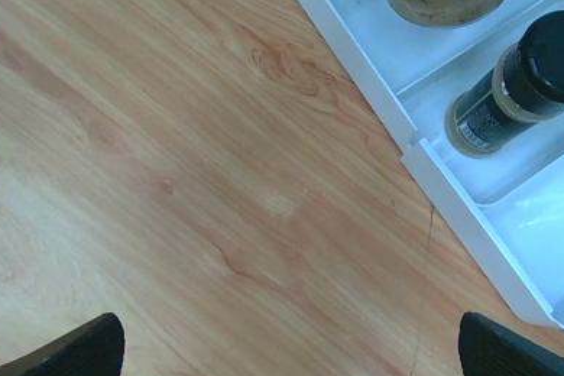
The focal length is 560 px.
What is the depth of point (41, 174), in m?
0.322
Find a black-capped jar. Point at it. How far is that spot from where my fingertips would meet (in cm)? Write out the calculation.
Where the fingertips would meet: at (291, 327), depth ≈ 14.9 cm
Black-capped jar: at (560, 61), depth ≈ 23.7 cm
Ahead = object depth − fingertip depth = 23.7 − 14.9 = 8.8 cm
Right of the fingertips ≈ 11.4 cm
Down from the fingertips ≈ -10.1 cm
Total distance = √(ahead² + right² + down²) = √(8.8² + 11.4² + (-10.1)²) = 17.6 cm
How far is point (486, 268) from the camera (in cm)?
32.8
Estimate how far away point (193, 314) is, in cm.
32.3
